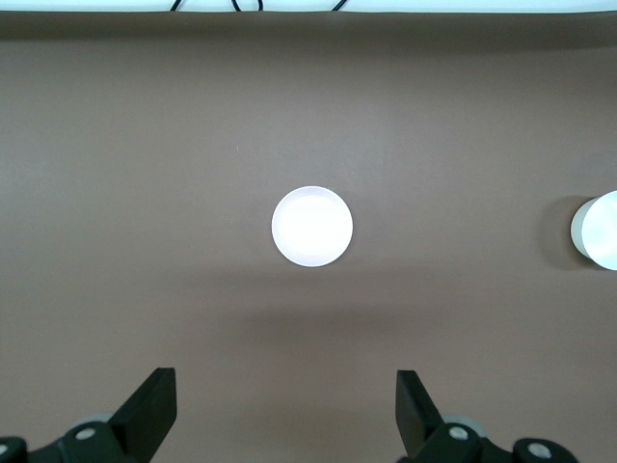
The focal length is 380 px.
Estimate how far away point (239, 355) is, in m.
0.613
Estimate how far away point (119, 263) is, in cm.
60.7
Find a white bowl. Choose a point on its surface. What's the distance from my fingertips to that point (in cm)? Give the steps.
Where the fingertips would meet: at (288, 377), depth ≈ 16.4 cm
White bowl: at (598, 232), depth ≈ 54.6 cm
Forward = object depth - fingertip depth = 54.6 - 16.4 = 38.2 cm
Right of the fingertips ≈ 43.3 cm
Down from the fingertips ≈ -6.6 cm
Distance = √(forward² + right² + down²) = √(38.2² + 43.3² + (-6.6)²) = 58.1 cm
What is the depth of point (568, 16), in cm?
55.2
